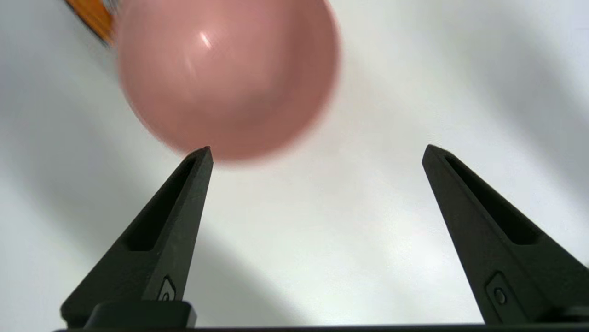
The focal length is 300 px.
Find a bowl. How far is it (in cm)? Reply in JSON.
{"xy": [228, 74], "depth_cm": 25.8}
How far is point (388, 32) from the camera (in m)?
0.28
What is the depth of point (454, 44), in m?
0.29
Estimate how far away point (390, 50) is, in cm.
28.2
